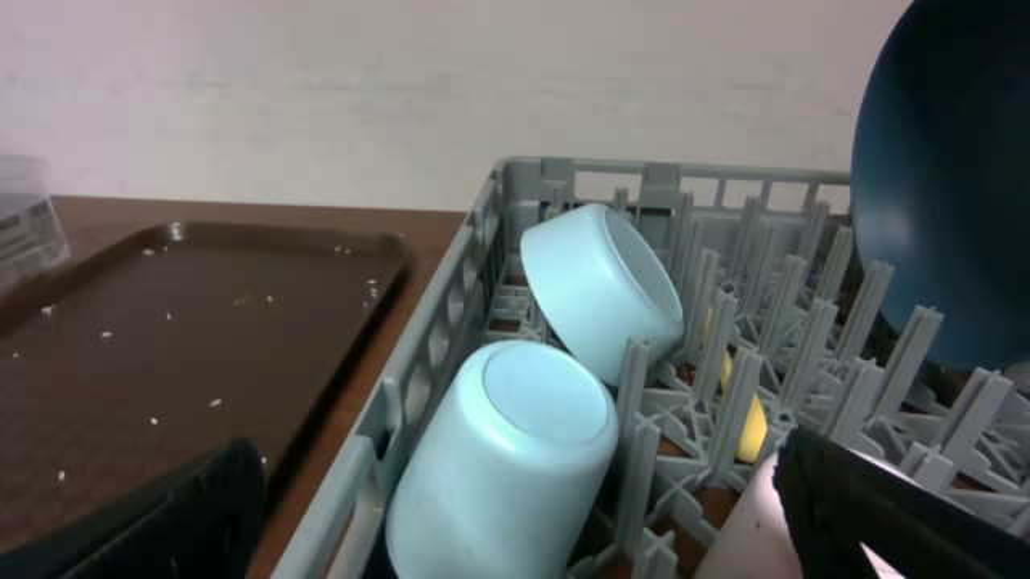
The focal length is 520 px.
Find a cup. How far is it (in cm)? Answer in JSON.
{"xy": [506, 468], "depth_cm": 15.6}
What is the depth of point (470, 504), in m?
0.164
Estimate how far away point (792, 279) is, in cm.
34.3
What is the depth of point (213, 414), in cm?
33.5
